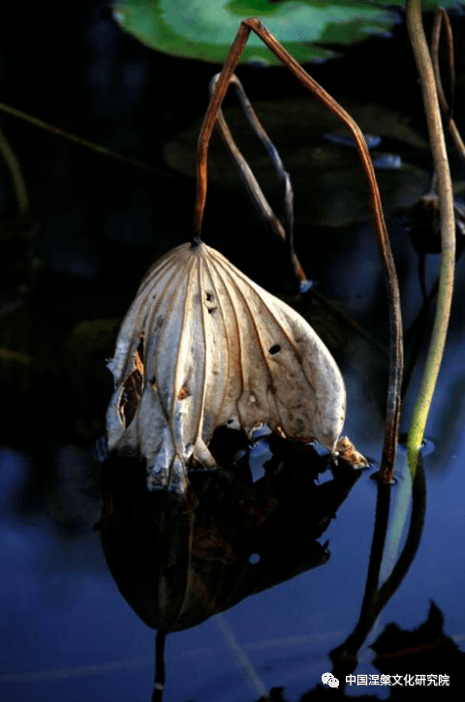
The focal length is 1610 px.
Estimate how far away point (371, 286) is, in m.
1.896
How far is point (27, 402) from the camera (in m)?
1.651
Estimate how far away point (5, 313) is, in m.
1.834
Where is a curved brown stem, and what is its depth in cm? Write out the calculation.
Pixel: (375, 207)
Edge pixels: (239, 29), (390, 478)
Apparent size = sqrt((390 - 239)^2 + (478 - 29)^2) = 474 px
Actual size ≈ 41.0 cm
Distance = focal length * actual size / apparent size = 1610 * 41.0 / 474 = 139.3 cm
